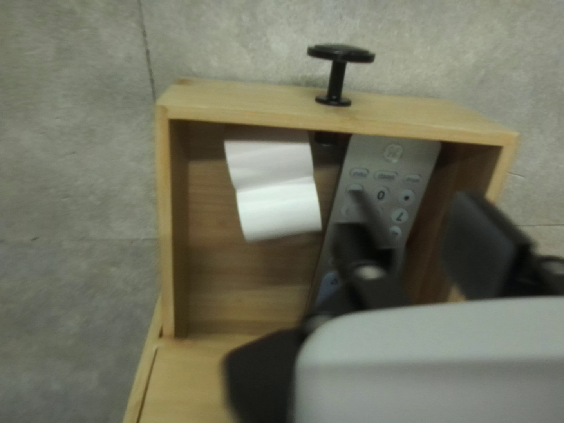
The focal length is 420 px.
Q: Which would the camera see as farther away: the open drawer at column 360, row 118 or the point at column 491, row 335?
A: The open drawer at column 360, row 118.
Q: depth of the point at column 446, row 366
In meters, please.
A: Roughly 0.072 meters.
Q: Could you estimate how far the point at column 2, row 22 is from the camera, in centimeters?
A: Roughly 21.1 centimeters from the viewpoint.
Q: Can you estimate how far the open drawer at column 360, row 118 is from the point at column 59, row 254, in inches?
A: Best guess: 9.1 inches.
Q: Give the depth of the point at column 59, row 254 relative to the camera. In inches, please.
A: Approximately 11.4 inches.
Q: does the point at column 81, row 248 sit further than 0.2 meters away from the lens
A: yep
